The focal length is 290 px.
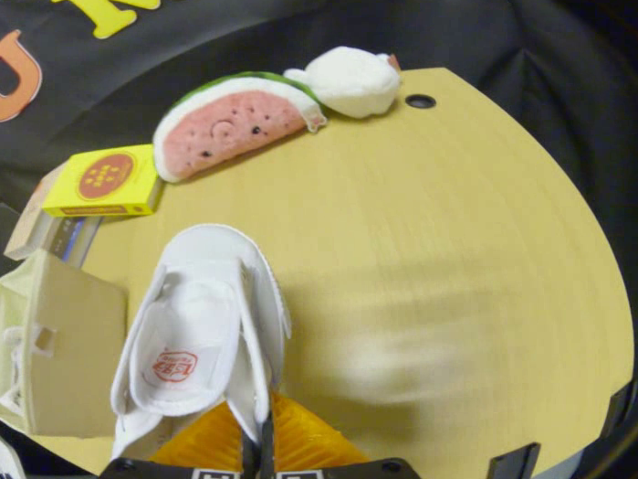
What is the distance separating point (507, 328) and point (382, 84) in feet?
1.310

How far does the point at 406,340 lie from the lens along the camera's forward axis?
265 mm

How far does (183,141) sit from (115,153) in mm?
237

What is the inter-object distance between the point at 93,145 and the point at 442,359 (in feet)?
3.143

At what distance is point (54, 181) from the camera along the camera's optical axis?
486 millimetres

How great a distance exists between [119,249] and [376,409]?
1.602 feet

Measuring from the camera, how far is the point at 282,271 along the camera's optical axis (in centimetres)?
34.0

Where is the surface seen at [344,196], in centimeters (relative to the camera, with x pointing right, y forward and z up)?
(3.5, 38.7, 6.4)

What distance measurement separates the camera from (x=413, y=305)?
28.5 centimetres

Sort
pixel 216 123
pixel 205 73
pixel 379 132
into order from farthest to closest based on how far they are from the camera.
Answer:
1. pixel 205 73
2. pixel 379 132
3. pixel 216 123

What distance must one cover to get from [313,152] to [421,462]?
486 mm

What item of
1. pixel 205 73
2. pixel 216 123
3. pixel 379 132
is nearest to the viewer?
pixel 216 123

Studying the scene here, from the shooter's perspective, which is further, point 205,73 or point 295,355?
point 205,73

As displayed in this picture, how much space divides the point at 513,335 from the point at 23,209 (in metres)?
1.417

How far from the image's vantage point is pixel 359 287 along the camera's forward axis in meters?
0.309

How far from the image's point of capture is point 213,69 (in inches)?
21.55

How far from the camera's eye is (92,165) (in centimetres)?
47.1

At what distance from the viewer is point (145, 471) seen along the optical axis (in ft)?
0.153

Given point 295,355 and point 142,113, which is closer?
point 295,355

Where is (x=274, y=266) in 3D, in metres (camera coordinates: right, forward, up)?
(-0.053, 0.347, -0.037)

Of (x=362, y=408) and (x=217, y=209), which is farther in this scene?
(x=217, y=209)

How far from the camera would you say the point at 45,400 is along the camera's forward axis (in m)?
0.151

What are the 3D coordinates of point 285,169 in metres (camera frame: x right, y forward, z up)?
(-0.049, 0.444, 0.125)
